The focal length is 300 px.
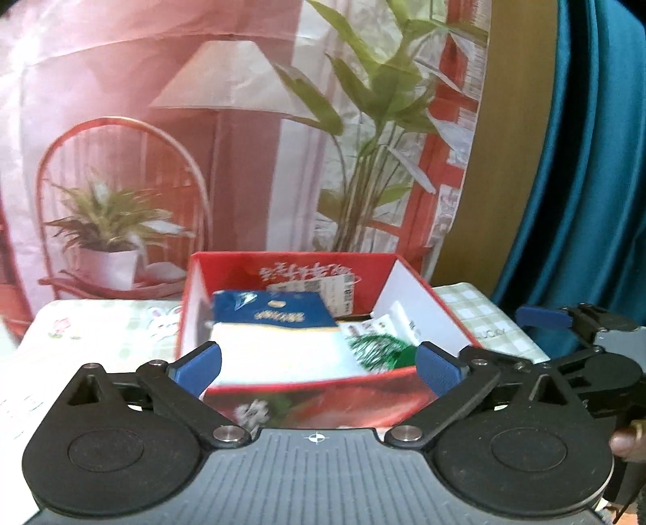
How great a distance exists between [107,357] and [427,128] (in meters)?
0.675

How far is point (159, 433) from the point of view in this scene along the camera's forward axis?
54mm

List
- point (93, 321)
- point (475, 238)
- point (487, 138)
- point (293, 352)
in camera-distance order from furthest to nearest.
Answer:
point (475, 238) → point (487, 138) → point (93, 321) → point (293, 352)

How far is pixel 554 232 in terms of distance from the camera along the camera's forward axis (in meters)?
0.591

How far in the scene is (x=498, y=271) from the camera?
0.758 meters

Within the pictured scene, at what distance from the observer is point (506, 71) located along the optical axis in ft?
1.593

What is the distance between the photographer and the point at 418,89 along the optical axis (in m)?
0.465

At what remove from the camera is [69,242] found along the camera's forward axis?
462mm

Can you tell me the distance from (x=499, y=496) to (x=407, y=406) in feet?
0.900

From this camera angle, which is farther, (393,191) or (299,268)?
(393,191)

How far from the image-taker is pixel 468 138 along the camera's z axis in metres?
0.520

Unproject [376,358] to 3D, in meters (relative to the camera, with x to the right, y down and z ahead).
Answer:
(0.075, 0.107, 0.365)

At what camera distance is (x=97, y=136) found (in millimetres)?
382

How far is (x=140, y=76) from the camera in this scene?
0.354 m

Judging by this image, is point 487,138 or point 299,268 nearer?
point 299,268

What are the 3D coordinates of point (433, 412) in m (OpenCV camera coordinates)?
(0.029, 0.035, 0.066)

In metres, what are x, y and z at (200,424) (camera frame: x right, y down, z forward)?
(-0.028, 0.036, 0.062)

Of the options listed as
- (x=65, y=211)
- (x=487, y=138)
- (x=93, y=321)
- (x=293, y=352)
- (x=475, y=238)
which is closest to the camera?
(x=293, y=352)

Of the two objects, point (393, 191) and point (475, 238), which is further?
point (475, 238)

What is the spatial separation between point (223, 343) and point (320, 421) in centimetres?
11.7

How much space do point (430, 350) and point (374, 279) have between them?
1.152 ft

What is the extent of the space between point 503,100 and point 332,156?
1.502 ft

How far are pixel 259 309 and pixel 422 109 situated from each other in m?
0.468
